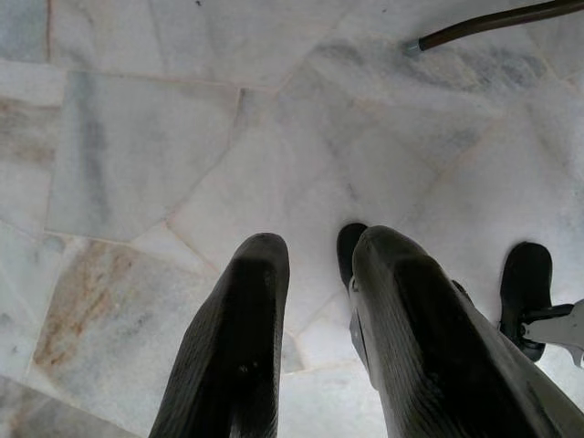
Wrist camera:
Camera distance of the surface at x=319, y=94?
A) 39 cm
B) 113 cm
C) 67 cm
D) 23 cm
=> C
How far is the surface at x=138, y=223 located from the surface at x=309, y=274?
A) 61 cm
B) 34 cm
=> B
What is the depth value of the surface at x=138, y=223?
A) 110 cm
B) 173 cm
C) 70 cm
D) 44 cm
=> C
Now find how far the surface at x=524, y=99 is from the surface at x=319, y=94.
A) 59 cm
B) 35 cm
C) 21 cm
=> B
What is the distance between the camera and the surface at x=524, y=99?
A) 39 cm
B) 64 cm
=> B
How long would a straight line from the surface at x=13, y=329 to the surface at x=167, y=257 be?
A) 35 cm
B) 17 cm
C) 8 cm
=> A
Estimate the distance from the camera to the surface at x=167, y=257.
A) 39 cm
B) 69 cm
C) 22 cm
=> B
